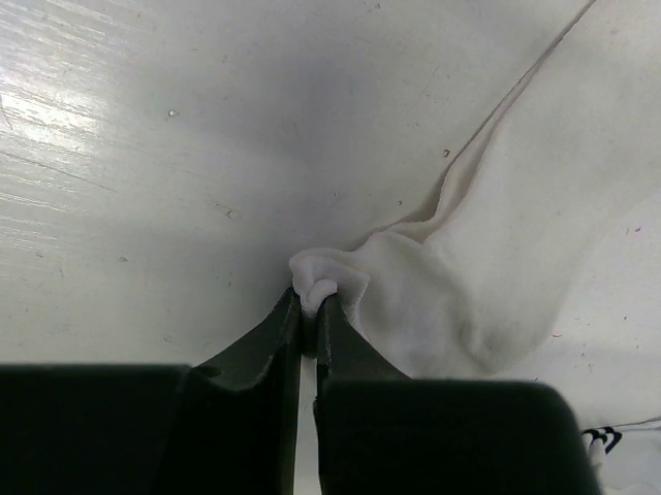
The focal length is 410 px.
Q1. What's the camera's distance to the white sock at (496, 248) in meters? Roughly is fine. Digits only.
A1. 0.16

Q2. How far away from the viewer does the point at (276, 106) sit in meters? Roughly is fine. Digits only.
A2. 0.11

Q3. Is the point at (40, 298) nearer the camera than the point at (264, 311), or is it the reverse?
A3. point at (40, 298)

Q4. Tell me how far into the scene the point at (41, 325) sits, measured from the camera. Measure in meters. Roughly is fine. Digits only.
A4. 0.13

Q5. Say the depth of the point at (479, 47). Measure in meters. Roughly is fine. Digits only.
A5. 0.12

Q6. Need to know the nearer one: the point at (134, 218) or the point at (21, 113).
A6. point at (21, 113)

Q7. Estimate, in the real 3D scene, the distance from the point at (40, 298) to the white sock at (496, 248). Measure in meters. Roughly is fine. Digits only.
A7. 0.16

